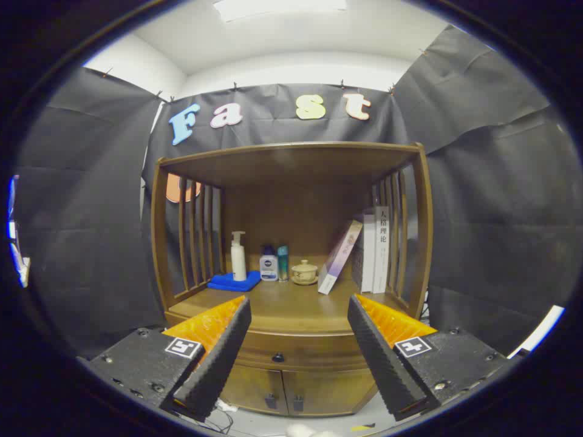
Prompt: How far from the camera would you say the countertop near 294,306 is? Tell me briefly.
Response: From where the picture was taken, the countertop near 294,306 is about 42.1 cm away.

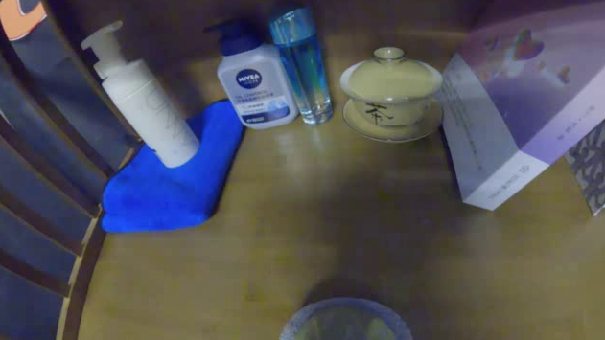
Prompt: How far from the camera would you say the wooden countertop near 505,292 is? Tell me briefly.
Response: From where the picture was taken, the wooden countertop near 505,292 is about 14.3 cm away.

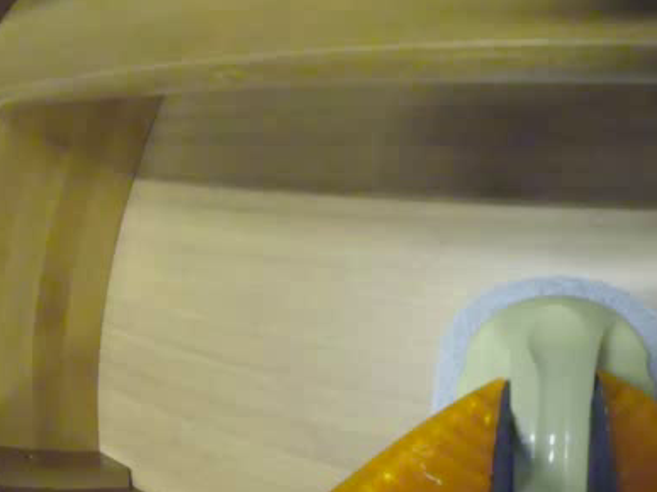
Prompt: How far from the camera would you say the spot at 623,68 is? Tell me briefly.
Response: From where the picture was taken, the spot at 623,68 is about 8.1 cm away.

